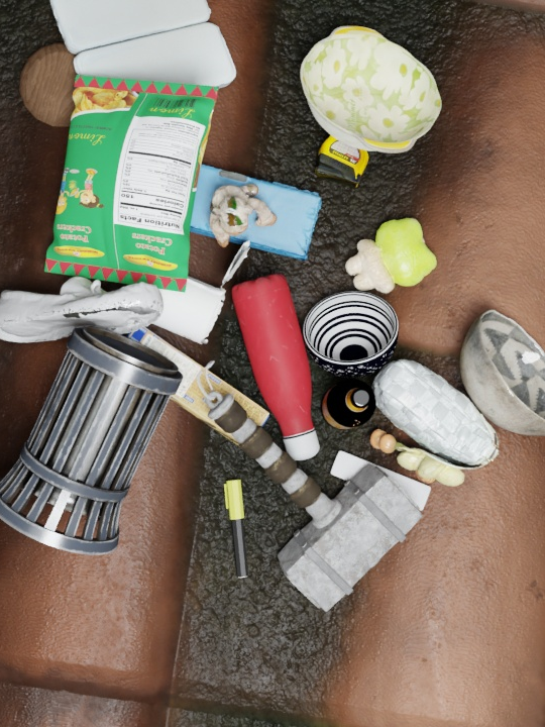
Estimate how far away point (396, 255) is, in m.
1.202
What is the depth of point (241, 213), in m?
1.114
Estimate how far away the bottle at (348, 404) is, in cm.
113.2
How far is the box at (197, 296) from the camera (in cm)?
118.1
